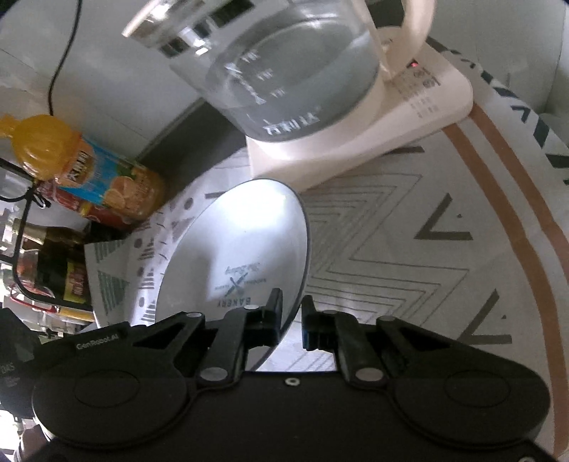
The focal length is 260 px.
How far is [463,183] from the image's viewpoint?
0.582 ft

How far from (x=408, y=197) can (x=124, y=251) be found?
16.67 inches

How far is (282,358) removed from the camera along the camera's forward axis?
20.7cm

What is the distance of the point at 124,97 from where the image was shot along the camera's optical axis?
276mm

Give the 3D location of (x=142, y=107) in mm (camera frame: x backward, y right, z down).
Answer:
(-303, -213, -180)

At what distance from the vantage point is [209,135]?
34.3 centimetres

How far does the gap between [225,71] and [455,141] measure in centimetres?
19.1

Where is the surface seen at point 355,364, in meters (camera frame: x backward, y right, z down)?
(-0.060, 0.016, 0.033)

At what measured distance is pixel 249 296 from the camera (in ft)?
0.604

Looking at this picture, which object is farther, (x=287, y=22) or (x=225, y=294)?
(x=225, y=294)

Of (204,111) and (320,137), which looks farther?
(204,111)

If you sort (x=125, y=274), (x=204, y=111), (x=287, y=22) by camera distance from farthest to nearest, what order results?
1. (x=125, y=274)
2. (x=204, y=111)
3. (x=287, y=22)

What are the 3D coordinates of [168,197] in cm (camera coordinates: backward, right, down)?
(-35.6, -18.2, -5.4)

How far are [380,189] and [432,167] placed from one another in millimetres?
49

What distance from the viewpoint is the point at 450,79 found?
0.179m

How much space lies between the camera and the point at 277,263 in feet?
0.596

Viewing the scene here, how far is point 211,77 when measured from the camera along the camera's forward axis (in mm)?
147

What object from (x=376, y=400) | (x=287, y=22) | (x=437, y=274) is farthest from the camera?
(x=437, y=274)

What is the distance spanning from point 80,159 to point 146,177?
0.366ft

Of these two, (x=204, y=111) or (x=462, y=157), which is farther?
(x=204, y=111)

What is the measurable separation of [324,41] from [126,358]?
181mm

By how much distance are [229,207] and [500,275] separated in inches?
8.82

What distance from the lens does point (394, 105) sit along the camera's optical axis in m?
0.198
